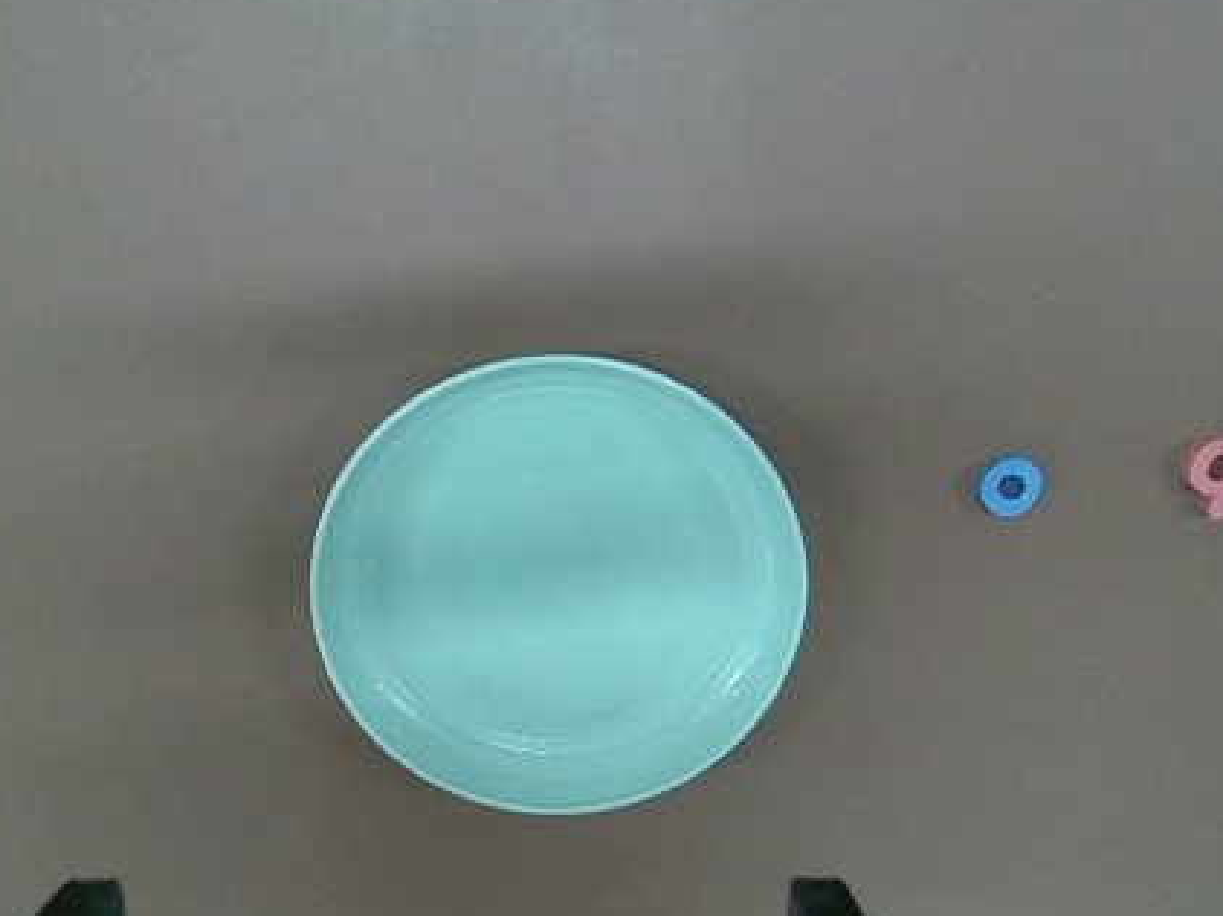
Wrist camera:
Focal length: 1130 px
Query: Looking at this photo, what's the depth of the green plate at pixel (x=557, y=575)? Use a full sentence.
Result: Relative to the camera, the green plate at pixel (x=557, y=575) sits at a depth of 46.7 cm.
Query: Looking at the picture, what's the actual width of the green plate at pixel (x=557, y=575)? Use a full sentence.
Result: Measured across, the green plate at pixel (x=557, y=575) comes to 19.6 cm.
